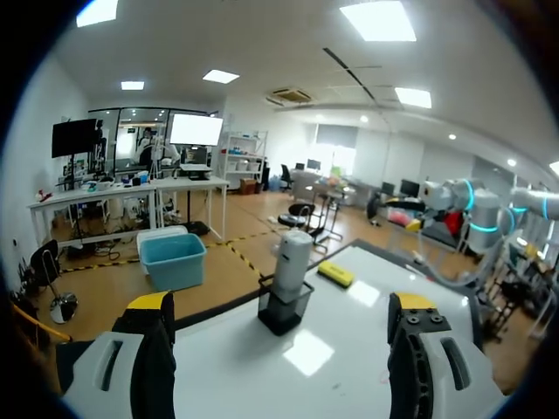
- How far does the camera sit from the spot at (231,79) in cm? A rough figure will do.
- Approximately 286 centimetres.
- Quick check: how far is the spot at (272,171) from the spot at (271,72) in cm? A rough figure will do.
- Approximately 320 centimetres.
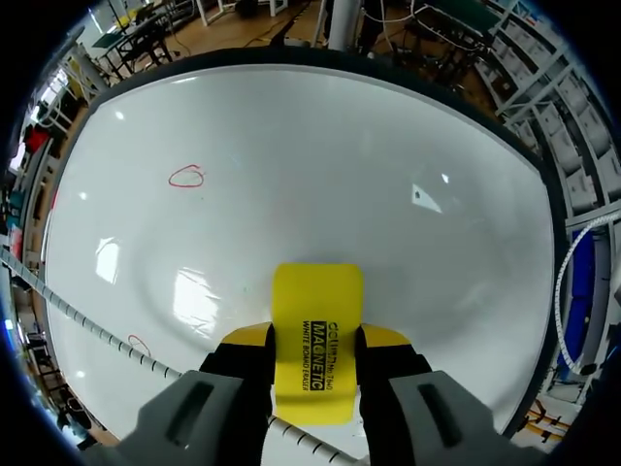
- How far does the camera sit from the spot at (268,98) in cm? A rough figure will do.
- Approximately 16 centimetres.
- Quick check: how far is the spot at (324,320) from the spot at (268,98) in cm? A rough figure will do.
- Approximately 19 centimetres.
